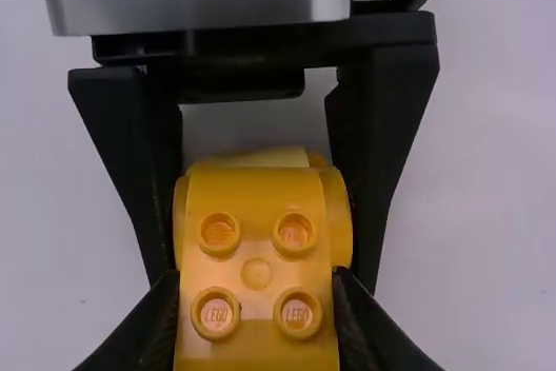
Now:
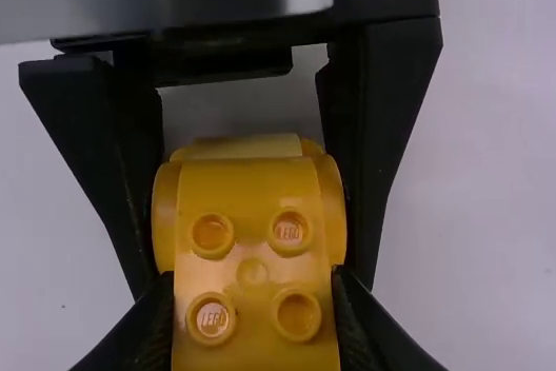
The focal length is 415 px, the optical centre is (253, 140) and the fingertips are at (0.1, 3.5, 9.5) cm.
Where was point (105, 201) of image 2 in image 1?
[134, 198]
